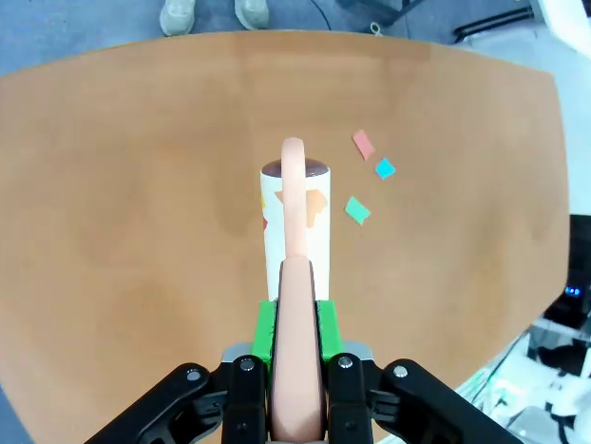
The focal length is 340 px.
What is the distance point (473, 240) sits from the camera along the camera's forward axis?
0.507 m

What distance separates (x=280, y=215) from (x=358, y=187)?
0.240 meters

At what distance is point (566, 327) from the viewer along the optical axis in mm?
1571

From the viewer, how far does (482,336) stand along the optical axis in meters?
0.551

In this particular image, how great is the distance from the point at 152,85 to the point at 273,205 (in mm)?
210

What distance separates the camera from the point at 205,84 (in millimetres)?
315

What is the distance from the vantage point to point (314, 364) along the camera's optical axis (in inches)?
4.17

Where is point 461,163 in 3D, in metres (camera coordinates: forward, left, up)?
(0.478, -0.252, 0.091)

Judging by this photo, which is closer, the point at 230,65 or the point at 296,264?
the point at 296,264

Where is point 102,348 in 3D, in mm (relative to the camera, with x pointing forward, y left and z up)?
(287, 191, -124)

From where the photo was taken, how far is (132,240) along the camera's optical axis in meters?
0.297

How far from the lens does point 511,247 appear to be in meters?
0.569

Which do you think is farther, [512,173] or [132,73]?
[512,173]

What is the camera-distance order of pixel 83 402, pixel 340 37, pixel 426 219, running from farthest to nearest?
pixel 426 219 → pixel 340 37 → pixel 83 402

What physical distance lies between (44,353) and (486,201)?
64.8 cm

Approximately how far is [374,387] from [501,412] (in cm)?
98.8

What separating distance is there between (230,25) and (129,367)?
3.627 ft

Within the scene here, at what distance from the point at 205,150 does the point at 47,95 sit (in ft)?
0.558

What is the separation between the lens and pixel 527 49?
1.142 m

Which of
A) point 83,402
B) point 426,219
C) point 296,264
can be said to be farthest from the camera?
point 426,219

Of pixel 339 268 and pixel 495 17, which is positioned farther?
pixel 495 17

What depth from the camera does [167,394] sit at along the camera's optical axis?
0.280 feet

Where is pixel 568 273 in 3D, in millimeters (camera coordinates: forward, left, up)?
(1471, -1521, -275)
